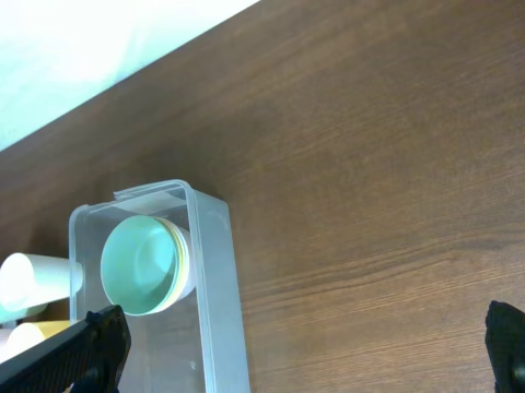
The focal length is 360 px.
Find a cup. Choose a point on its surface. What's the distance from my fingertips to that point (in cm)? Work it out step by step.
Where the fingertips would meet: pixel (298, 325), depth ≈ 9.5 cm
Cup: pixel (33, 274), depth ≈ 48.1 cm
Ahead = object depth - fingertip depth = 48.1 - 9.5 = 38.6 cm
Right of the fingertips ≈ -36.3 cm
Down from the fingertips ≈ 7.4 cm
Straight-line distance = √(ahead² + right² + down²) = √(38.6² + (-36.3)² + 7.4²) = 53.5 cm
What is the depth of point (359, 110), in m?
0.43
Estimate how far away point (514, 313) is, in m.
0.08
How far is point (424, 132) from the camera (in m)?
0.40
